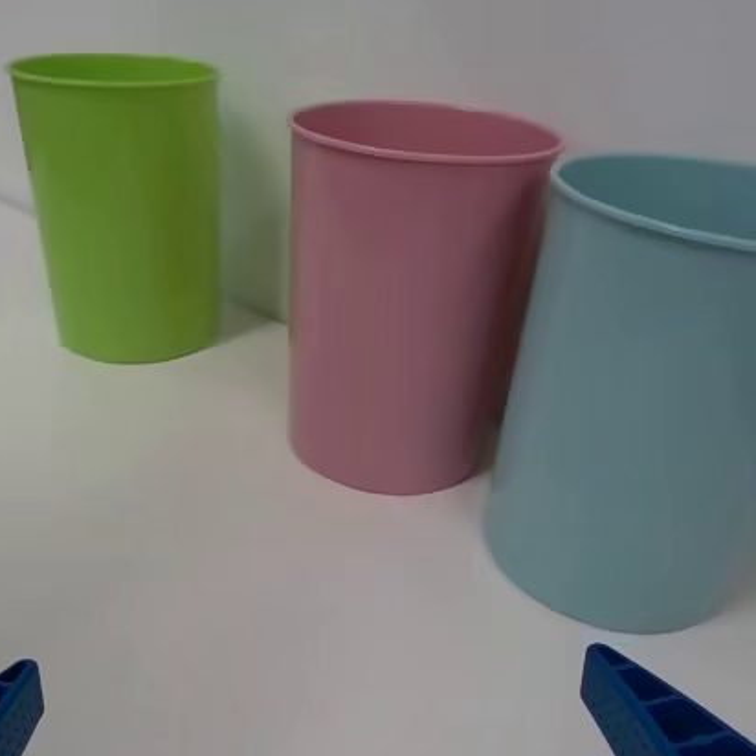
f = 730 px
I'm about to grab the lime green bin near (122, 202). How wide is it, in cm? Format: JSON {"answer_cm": 14.7}
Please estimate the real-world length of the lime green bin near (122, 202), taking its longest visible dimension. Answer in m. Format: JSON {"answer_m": 0.270}
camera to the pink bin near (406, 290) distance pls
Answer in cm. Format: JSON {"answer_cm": 40.6}
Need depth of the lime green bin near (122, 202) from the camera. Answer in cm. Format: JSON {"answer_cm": 54.4}
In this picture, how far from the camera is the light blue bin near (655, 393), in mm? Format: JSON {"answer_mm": 312}
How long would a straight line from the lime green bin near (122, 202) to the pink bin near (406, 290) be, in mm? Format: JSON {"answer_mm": 260}
